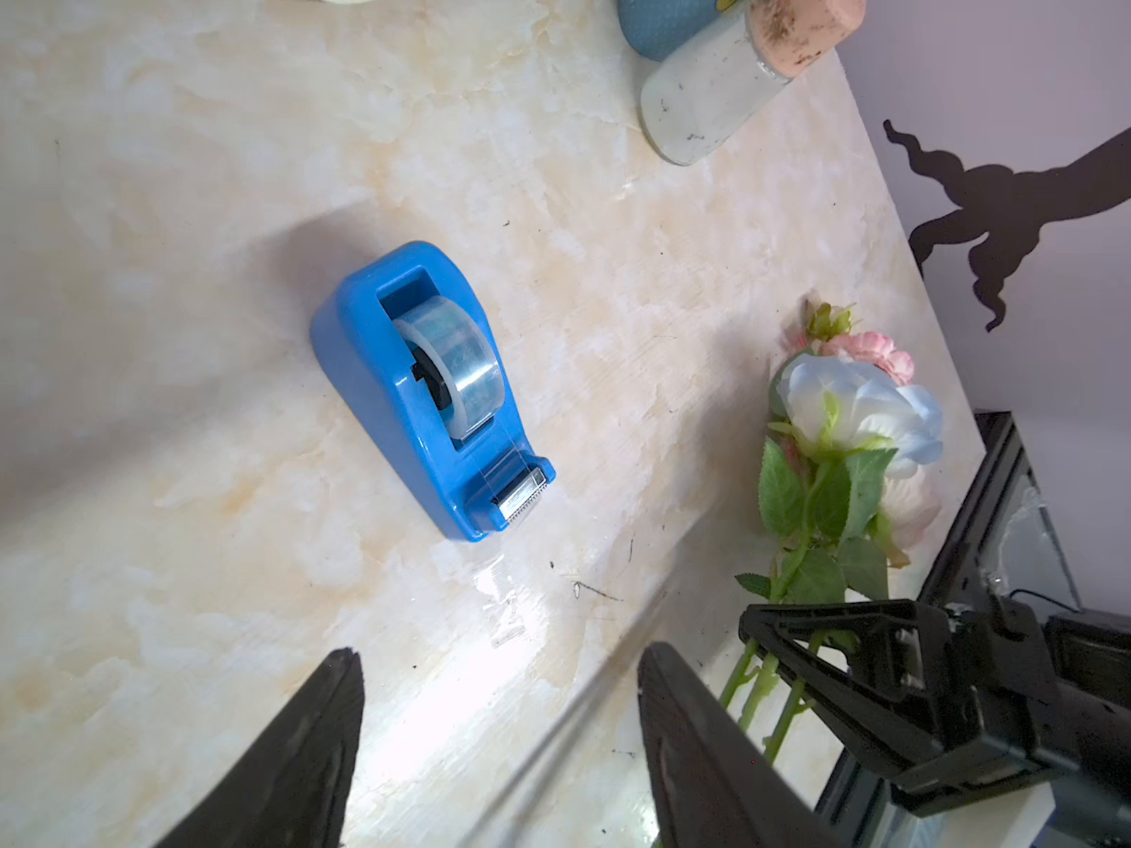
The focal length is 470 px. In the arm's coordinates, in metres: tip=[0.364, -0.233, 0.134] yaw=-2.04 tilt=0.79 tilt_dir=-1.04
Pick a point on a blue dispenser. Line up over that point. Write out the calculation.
Blue dispenser: at (473, 478)
Spot straight below the gripper: (359, 578)
Offset right in the picture ≈ 0.040 m
Offset up in the picture ≈ 0.040 m
Picture right, in the arm's axes = (cos(yaw), sin(yaw)) = (cos(-2.04), sin(-2.04)) = (-0.452, -0.892)
Picture up, in the arm's axes = (-sin(yaw), cos(yaw)) = (0.892, -0.452)
Move = offset right × picture right + offset up × picture up = 0.040 × (-0.452, -0.892) + 0.040 × (0.892, -0.452) = (0.018, -0.054) m
New position = tip + move = (0.364, -0.233) + (0.018, -0.054) = (0.382, -0.287) m
Length of the move = √(0.018² + (-0.054)²) = 0.057 m
Lined up before moving (within 0.02 m)? 0.057 ≥ 0.02, so no
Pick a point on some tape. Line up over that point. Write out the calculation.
Tape: at (436, 328)
Spot straight below the gripper: (359, 578)
Offset right in the picture ≈ 0.010 m
Offset up in the picture ≈ 0.088 m
Picture right, in the arm's axes = (cos(yaw), sin(yaw)) = (cos(-2.04), sin(-2.04)) = (-0.452, -0.892)
Picture up, in the arm's axes = (-sin(yaw), cos(yaw)) = (0.892, -0.452)
Move = offset right × picture right + offset up × picture up = 0.010 × (-0.452, -0.892) + 0.088 × (0.892, -0.452) = (0.074, -0.049) m
New position = tip + move = (0.364, -0.233) + (0.074, -0.049) = (0.438, -0.282) m
Length of the move = √(0.074² + (-0.049)²) = 0.089 m
Lined up before moving (within 0.02 m)? 0.089 ≥ 0.02, so no
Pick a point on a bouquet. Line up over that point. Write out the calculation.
Bouquet: at (851, 504)
Spot straight below the gripper: (359, 578)
Offset right in the picture ≈ 0.257 m
Offset up in the picture ≈ 0.026 m
Picture right, in the arm's axes = (cos(yaw), sin(yaw)) = (cos(-2.04), sin(-2.04)) = (-0.452, -0.892)
Picture up, in the arm's axes = (-sin(yaw), cos(yaw)) = (0.892, -0.452)
Move = offset right × picture right + offset up × picture up = 0.257 × (-0.452, -0.892) + 0.026 × (0.892, -0.452) = (-0.093, -0.241) m
New position = tip + move = (0.364, -0.233) + (-0.093, -0.241) = (0.271, -0.474) m
Length of the move = √((-0.093)² + (-0.241)²) = 0.258 m
Lined up before moving (within 0.02 m)? 0.258 ≥ 0.02, so no
